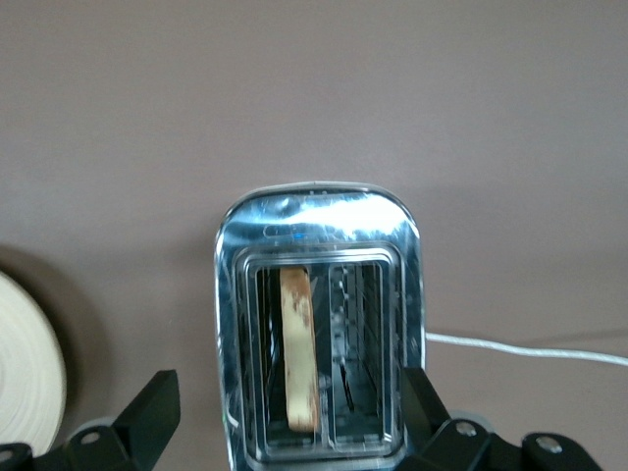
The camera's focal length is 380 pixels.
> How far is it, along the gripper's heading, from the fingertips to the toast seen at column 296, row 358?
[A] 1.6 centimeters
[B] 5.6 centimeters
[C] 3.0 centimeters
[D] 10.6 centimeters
[D] 10.6 centimeters
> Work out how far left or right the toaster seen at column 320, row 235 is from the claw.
Right: 1.4 centimeters.
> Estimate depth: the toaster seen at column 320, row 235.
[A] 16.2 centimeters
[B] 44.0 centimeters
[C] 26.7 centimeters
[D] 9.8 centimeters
[C] 26.7 centimeters
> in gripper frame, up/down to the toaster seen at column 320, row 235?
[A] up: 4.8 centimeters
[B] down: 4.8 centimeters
[A] up: 4.8 centimeters
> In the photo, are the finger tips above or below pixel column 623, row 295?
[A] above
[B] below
[B] below
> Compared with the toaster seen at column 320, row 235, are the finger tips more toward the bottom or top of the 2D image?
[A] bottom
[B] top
[A] bottom
